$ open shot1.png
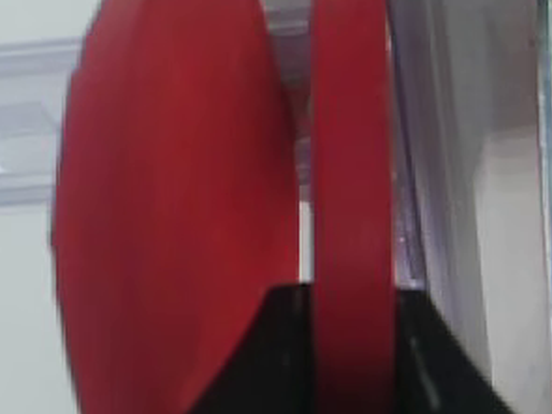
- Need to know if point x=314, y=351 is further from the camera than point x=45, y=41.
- No
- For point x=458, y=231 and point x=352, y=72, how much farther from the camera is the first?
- Approximately 8.7 cm
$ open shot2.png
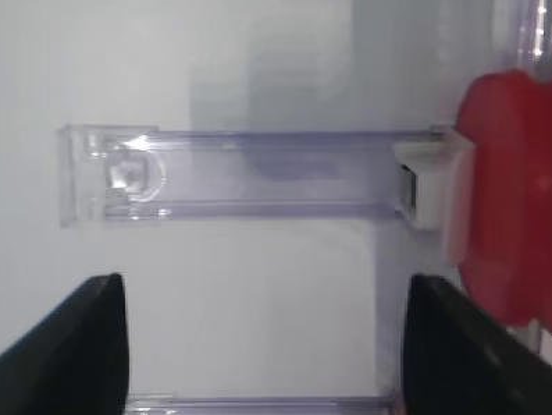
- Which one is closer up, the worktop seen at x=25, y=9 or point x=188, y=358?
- The worktop seen at x=25, y=9
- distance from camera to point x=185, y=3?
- Approximately 24.3 cm
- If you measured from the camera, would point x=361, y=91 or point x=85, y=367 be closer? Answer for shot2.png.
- Point x=85, y=367
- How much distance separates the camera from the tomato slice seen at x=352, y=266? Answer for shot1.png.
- Approximately 9.3 cm
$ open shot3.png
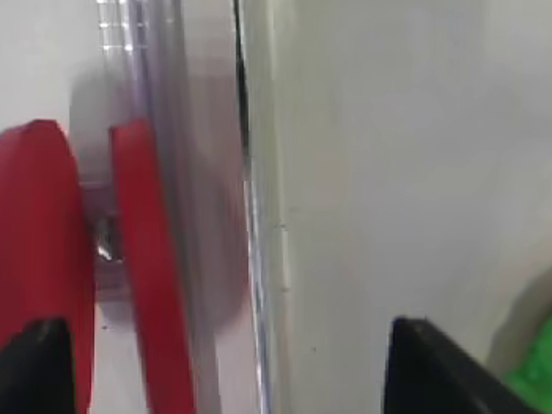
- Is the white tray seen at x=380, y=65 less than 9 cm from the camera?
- No
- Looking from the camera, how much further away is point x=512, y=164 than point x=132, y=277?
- Approximately 7.9 cm
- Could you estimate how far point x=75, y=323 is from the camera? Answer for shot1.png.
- Approximately 9.9 cm
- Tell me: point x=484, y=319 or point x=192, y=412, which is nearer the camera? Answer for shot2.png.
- Point x=484, y=319
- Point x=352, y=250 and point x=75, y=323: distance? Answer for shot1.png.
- Approximately 3.0 cm
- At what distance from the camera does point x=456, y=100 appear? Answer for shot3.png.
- Approximately 21.6 cm
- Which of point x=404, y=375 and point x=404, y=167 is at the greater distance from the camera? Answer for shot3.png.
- Point x=404, y=167
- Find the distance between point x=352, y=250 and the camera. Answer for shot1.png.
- Approximately 9.3 cm
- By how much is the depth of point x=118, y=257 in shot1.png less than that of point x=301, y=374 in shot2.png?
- 19.1 cm
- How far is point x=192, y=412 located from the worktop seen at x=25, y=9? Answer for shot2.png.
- Approximately 17.4 cm
